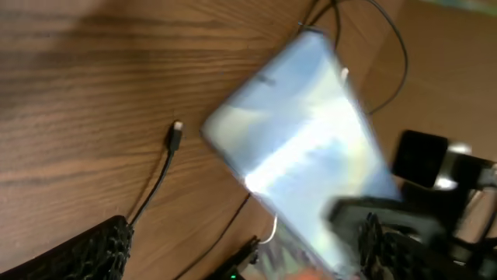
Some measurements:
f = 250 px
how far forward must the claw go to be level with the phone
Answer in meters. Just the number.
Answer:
0.040
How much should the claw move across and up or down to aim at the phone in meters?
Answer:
right by 0.028 and up by 0.009
